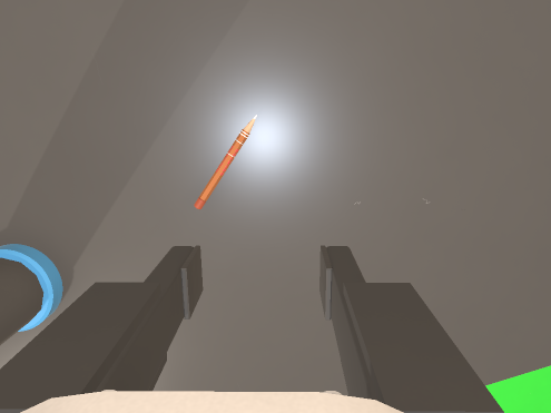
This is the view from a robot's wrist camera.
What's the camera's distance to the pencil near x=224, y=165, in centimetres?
Roughly 36 cm.
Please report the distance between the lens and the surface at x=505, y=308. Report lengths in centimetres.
Estimated at 40 cm.
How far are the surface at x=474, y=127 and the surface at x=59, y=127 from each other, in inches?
Somewhere around 16 in.
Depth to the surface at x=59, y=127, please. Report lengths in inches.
14 in, roughly.
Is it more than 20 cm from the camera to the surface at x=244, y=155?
Yes.
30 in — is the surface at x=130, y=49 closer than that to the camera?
Yes.
